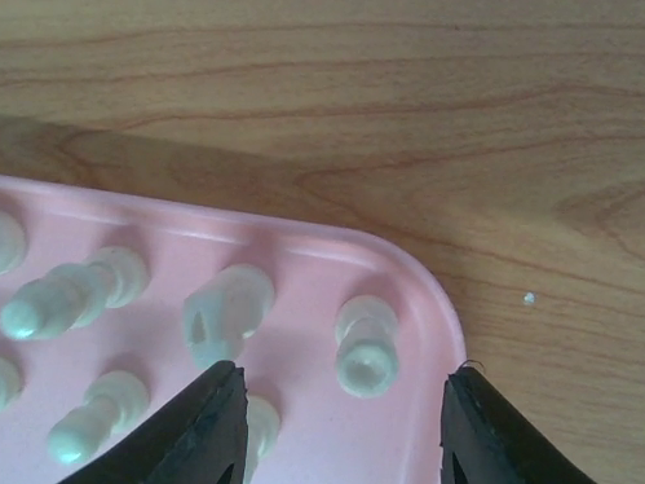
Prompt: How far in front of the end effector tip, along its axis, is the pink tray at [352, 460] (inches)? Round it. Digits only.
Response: 1

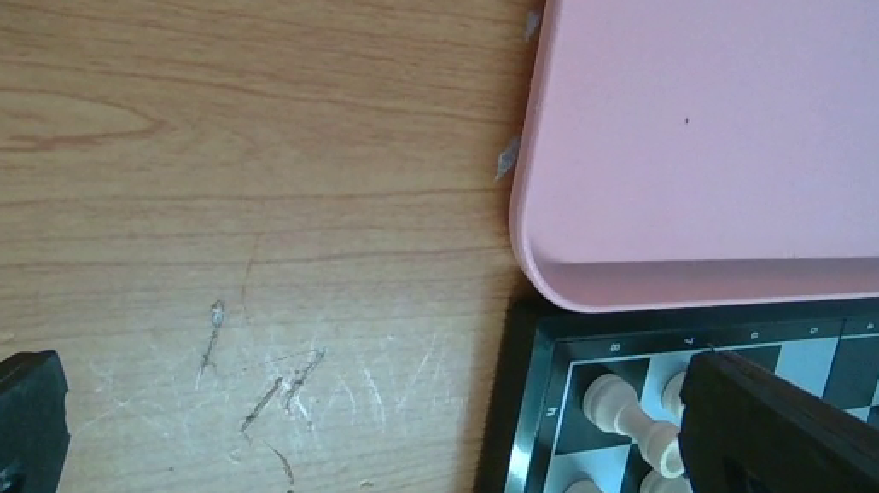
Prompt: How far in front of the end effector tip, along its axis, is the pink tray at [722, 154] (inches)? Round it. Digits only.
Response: 5

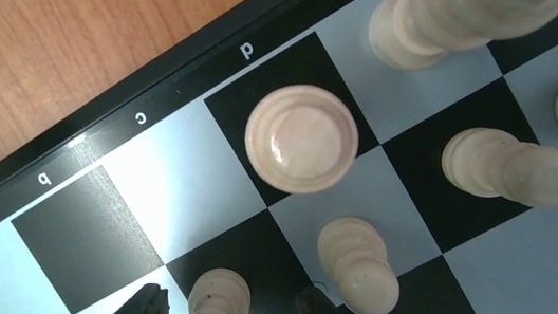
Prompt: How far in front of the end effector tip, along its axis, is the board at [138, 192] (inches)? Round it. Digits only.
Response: 1

